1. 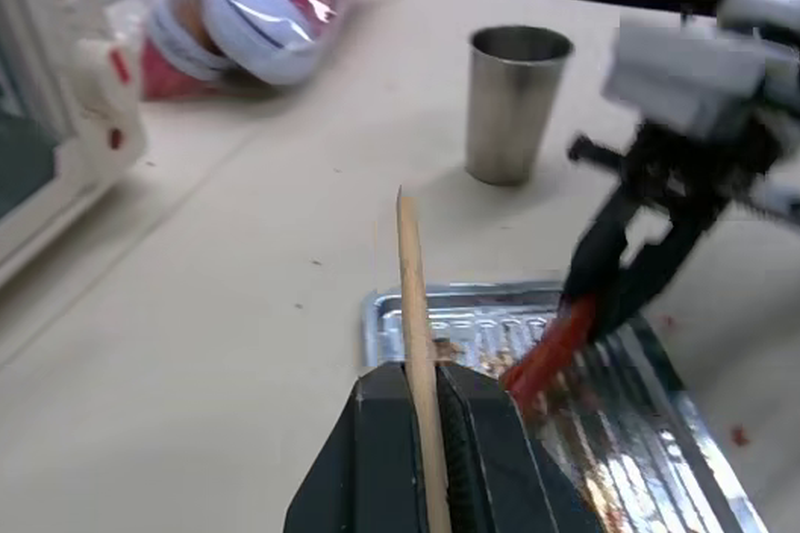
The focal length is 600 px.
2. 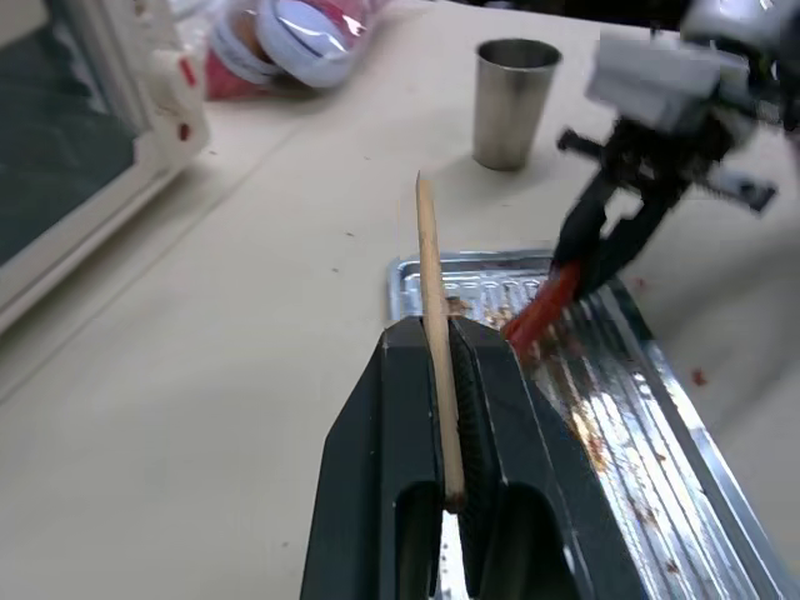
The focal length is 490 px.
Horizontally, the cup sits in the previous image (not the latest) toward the right.
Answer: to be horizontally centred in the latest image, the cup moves left.
